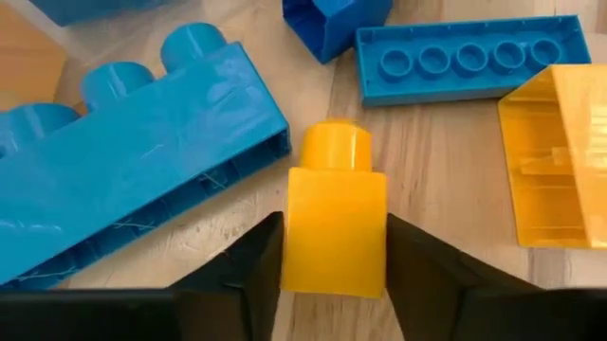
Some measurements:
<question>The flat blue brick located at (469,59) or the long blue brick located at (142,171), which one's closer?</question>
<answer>The long blue brick.</answer>
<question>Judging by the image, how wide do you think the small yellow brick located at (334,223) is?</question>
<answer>3 centimetres.</answer>
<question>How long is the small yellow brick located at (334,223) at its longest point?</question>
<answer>6 centimetres.</answer>
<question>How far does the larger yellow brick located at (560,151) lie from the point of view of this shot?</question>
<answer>10 centimetres.</answer>
